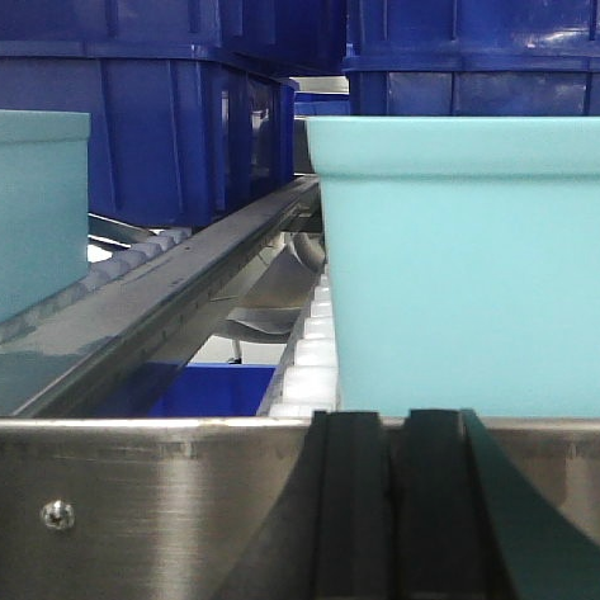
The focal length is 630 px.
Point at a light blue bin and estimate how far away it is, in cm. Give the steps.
Location: (37, 222)
Edges: (37, 112), (37, 301)
Size in the image = 301 - 112 = 189 px
Actual size ≈ 10.9 cm
Depth = focal length * actual size / size in the image = 630 * 10.9 / 189 = 36.3 cm
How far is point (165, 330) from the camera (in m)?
0.361
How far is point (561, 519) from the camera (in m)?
0.080
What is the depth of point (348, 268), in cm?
22.9
